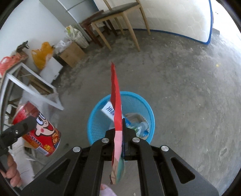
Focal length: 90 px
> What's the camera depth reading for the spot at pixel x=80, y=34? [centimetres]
108.2
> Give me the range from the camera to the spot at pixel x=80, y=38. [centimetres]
111.2
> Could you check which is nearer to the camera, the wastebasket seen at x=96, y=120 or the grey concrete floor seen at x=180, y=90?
wastebasket
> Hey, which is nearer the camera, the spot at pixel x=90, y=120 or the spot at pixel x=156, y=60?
spot at pixel x=90, y=120
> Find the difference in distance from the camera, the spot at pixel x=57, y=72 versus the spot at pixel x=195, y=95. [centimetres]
77.0
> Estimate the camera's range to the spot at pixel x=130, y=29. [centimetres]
52.2
